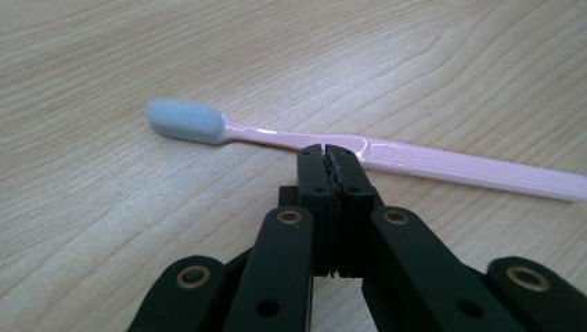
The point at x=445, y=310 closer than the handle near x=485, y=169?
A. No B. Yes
B
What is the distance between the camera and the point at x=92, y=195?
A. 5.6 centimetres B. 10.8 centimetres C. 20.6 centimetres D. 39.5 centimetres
B
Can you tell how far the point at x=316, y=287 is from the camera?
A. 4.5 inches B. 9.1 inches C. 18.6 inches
A
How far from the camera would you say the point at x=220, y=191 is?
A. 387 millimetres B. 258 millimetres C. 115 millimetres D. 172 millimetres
C
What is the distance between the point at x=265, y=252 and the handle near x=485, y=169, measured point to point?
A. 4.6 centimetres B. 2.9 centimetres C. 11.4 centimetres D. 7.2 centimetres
C
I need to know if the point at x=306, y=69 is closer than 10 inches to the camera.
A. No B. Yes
B
